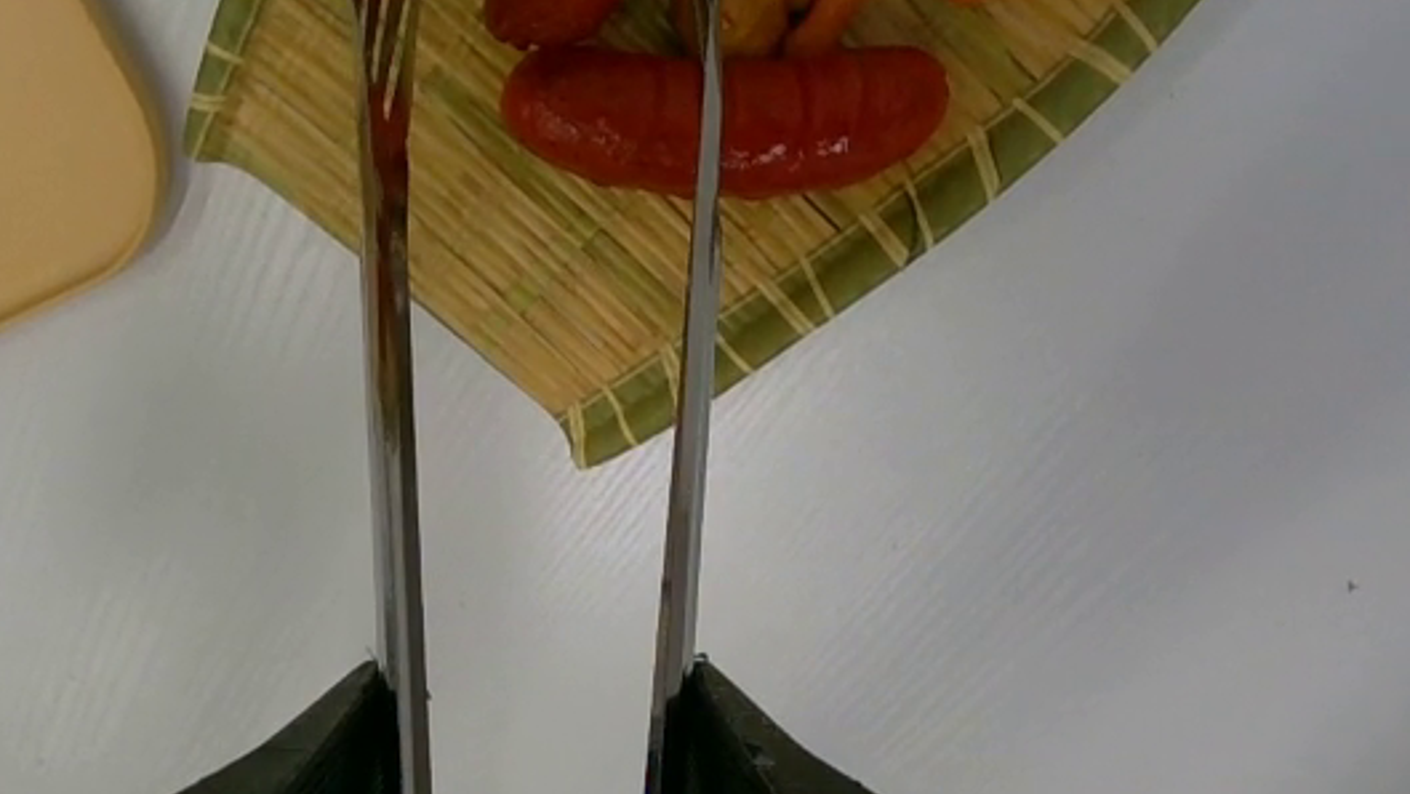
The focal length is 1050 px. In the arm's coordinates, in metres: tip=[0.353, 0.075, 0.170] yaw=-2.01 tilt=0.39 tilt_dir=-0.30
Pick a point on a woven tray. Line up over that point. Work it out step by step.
Woven tray: pixel (555, 273)
Going straight down, the gripper lands at: (570, 369)
Gap right in the image: about -0.004 m
Gap up in the image: about 0.023 m
Image right, in the arm's axes = (cos(yaw), sin(yaw)) = (cos(-2.01), sin(-2.01)) = (-0.425, -0.905)
Image up, in the arm's axes = (-sin(yaw), cos(yaw)) = (0.905, -0.425)
Move = gap right * image right + gap up * image up = -0.004 * (-0.425, -0.905) + 0.023 * (0.905, -0.425) = (0.023, -0.006) m
Target = tip + move = (0.353, 0.075) + (0.023, -0.006) = (0.376, 0.069) m
Distance to move = sqrt(0.023^2 + (-0.006)^2) = 0.024 m
Lined up before the move (within 0.02 m)? 0.024 >= 0.02, so no
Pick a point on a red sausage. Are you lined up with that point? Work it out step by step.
Red sausage: pixel (822, 121)
Going straight down, the gripper lands at: (570, 369)
Gap right in the image: about 0.053 m
Gap up in the image: about 0.061 m
Image right, in the arm's axes = (cos(yaw), sin(yaw)) = (cos(-2.01), sin(-2.01)) = (-0.425, -0.905)
Image up, in the arm's axes = (-sin(yaw), cos(yaw)) = (0.905, -0.425)
Move = gap right * image right + gap up * image up = 0.053 * (-0.425, -0.905) + 0.061 * (0.905, -0.425) = (0.033, -0.074) m
Target = tip + move = (0.353, 0.075) + (0.033, -0.074) = (0.386, 0.001) m
Distance to move = sqrt(0.033^2 + (-0.074)^2) = 0.081 m
Lined up (within 0.02 m)? 0.081 >= 0.02, so no
